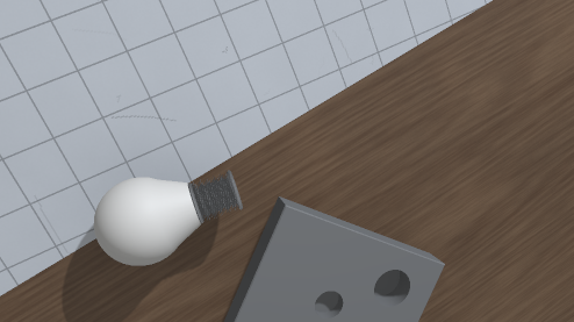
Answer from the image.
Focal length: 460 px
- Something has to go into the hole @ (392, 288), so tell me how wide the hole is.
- 18mm
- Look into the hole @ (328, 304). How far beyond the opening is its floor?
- 6mm
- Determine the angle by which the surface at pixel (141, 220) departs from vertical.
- 71°
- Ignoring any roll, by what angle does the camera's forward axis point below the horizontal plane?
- 73°
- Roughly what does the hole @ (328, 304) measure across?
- 13mm
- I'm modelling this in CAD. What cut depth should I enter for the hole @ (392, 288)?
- 11mm
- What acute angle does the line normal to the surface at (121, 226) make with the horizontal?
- 67°
